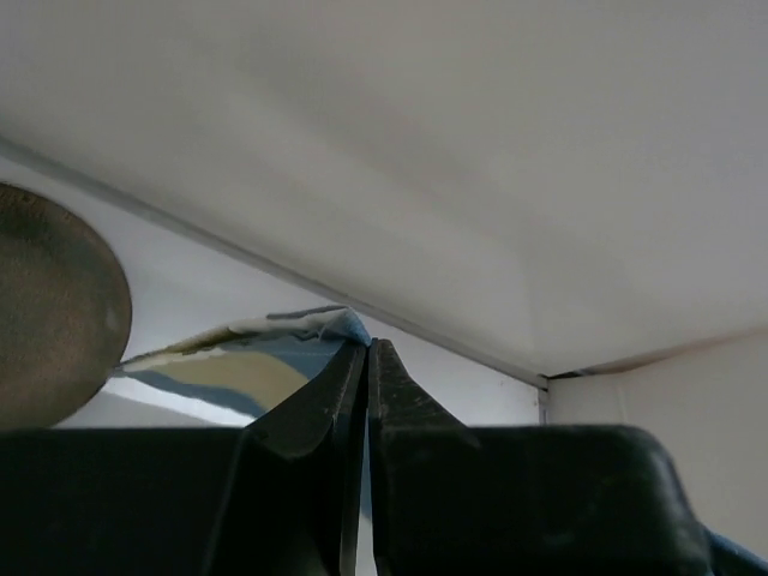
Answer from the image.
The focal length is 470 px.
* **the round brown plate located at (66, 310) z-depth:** 442 millimetres.
